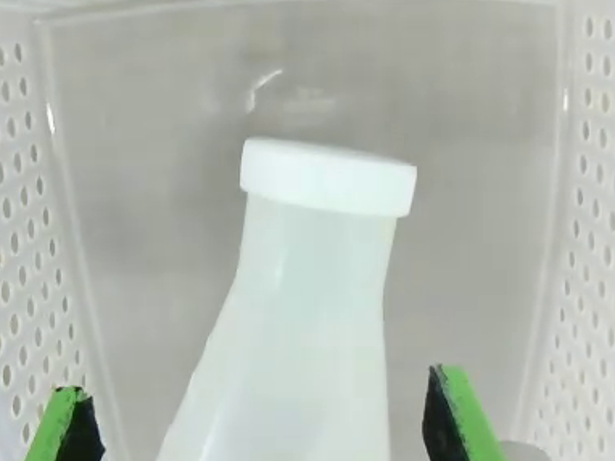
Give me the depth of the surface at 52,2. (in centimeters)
17.2
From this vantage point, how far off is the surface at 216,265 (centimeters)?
22.1
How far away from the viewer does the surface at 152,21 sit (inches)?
7.7
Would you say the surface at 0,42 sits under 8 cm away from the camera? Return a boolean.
False
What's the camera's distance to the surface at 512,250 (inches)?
8.6
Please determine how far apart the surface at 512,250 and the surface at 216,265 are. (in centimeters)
11.4
